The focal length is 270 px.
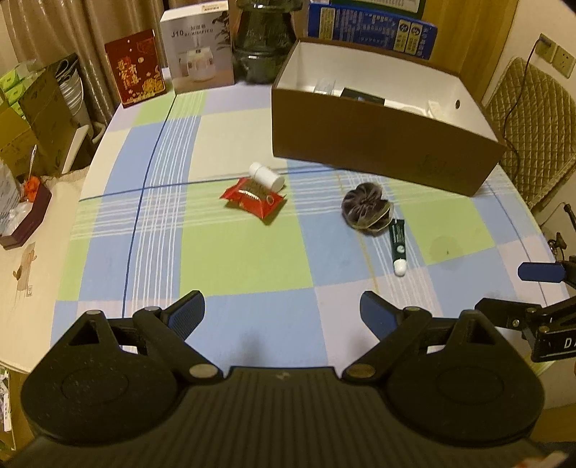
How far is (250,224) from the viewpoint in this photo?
0.329 metres

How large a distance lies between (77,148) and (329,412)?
137.2 cm

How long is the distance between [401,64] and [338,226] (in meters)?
0.370

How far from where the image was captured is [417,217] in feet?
1.115

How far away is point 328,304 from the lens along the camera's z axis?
274mm

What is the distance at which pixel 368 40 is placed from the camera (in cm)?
43.3

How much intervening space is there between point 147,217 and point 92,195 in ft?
0.429

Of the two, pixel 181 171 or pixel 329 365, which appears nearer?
pixel 329 365

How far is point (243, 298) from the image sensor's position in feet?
0.904

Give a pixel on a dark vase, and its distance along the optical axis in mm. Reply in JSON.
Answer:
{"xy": [262, 39], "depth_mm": 420}

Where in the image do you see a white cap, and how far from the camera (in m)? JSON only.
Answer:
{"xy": [400, 268], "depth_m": 0.283}

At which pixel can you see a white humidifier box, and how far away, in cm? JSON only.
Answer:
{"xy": [199, 47], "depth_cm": 41.9}

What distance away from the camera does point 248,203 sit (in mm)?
326

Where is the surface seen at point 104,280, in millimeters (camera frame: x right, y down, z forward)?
(-221, 63, 278)

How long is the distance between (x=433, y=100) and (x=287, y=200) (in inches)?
16.17

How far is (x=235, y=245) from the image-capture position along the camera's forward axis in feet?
1.025

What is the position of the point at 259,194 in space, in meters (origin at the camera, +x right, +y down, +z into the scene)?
(-0.029, -0.043, 0.325)

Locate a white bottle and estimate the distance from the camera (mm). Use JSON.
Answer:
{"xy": [266, 175], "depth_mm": 345}

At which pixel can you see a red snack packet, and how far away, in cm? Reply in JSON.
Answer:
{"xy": [252, 199], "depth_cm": 32.2}

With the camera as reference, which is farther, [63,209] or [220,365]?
[63,209]

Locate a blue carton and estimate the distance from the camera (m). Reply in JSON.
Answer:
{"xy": [374, 28], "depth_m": 0.407}

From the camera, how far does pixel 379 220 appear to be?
0.311m
